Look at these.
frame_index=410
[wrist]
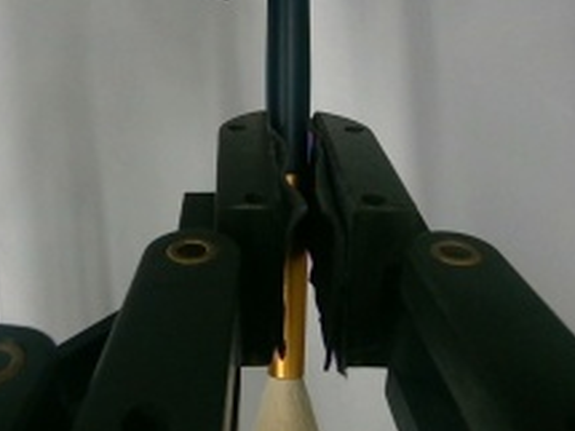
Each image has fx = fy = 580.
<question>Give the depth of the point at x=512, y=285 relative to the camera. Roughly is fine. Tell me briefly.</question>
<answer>Maybe 7 cm.</answer>
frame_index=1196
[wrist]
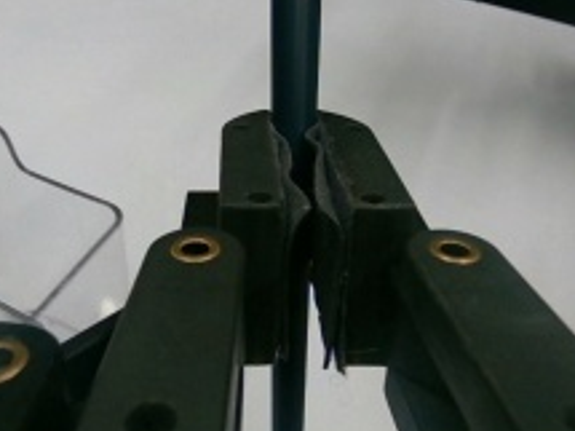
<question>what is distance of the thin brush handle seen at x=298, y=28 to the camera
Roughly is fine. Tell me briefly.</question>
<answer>Depth: 9 cm.</answer>
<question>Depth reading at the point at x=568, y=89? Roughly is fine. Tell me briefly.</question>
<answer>About 43 cm.</answer>
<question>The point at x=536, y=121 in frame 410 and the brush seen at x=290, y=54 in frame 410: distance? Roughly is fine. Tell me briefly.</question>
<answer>Just about 10 cm.</answer>
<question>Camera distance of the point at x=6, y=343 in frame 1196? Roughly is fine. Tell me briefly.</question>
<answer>Roughly 6 cm from the viewpoint.</answer>
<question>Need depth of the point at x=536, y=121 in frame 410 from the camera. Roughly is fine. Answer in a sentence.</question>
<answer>It's 17 cm away.</answer>
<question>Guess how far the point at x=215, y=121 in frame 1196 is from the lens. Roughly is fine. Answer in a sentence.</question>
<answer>I'd estimate 36 cm.</answer>
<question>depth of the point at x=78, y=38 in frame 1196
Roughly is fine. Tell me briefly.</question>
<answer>Roughly 42 cm from the viewpoint.</answer>
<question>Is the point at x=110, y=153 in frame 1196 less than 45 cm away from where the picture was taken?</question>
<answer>Yes</answer>
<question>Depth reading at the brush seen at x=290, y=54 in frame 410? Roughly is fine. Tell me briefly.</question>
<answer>Maybe 10 cm.</answer>
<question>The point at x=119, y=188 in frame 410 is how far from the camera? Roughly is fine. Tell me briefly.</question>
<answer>Close to 18 cm.</answer>
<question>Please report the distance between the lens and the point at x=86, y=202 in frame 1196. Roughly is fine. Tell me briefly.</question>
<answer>Maybe 18 cm.</answer>
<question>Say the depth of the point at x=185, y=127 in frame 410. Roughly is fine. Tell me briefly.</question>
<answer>18 cm, roughly.</answer>
